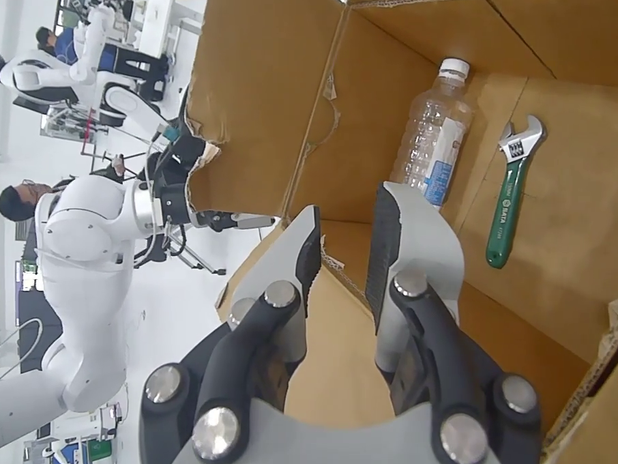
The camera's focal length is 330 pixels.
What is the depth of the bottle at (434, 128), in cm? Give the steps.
Actual span ≈ 6.9 cm
Endpoints: (407, 119), (465, 138)
Apparent span = √((465 − 407)² + (138 − 119)²) = 61 px
Distance from the camera = focal length × actual span / apparent span = 330 × 6.9 / 61 = 37.3 cm
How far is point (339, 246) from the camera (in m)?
0.350
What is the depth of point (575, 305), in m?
0.283
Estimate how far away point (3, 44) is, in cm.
566.7
